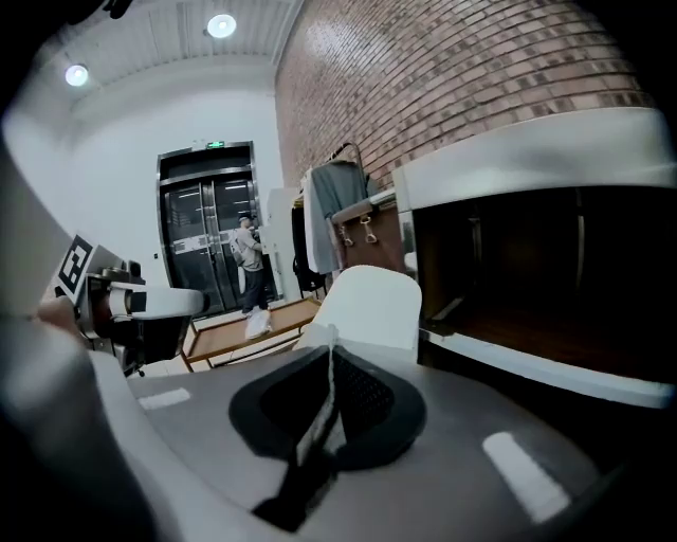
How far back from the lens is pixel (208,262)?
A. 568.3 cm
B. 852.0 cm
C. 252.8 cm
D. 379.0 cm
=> C. 252.8 cm
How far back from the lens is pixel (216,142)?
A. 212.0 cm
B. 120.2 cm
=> A. 212.0 cm
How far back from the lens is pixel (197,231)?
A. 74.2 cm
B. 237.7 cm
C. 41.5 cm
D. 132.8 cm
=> B. 237.7 cm
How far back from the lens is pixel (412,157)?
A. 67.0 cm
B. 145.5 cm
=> A. 67.0 cm
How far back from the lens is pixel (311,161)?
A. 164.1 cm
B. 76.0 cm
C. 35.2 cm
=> A. 164.1 cm
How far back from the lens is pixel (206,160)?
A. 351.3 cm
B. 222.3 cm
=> B. 222.3 cm
